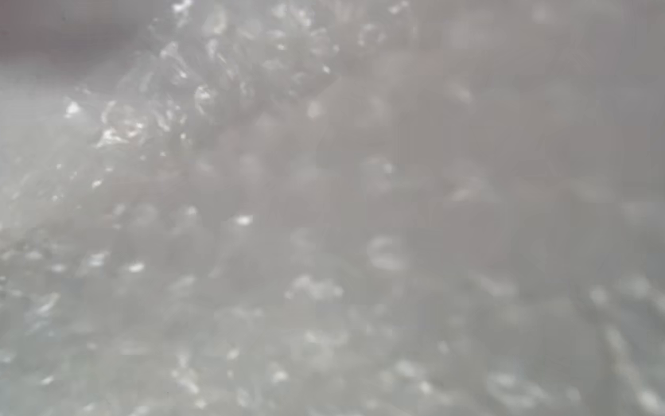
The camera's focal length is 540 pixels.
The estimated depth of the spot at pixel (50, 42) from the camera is 181 mm.
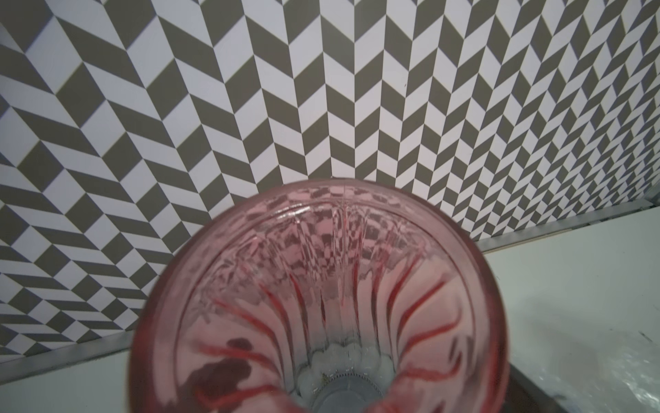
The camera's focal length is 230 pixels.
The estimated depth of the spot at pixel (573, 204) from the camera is 450 mm.
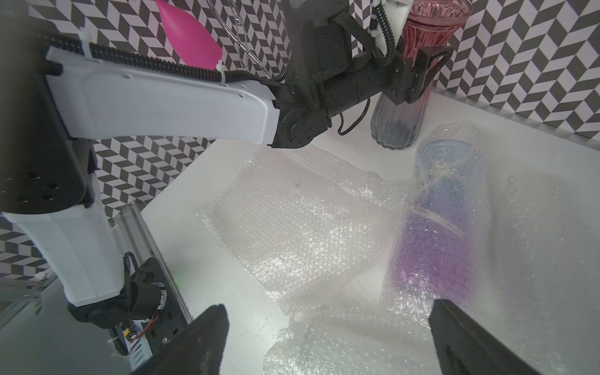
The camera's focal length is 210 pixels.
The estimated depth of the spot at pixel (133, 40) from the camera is 433 mm.
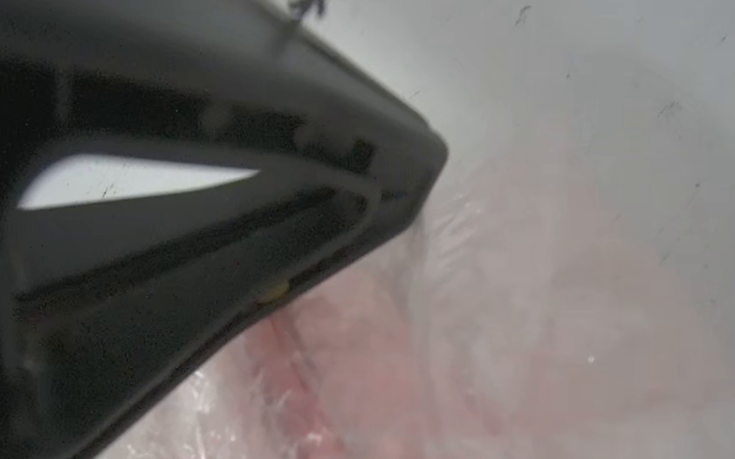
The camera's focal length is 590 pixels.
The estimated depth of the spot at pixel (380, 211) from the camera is 96 mm.
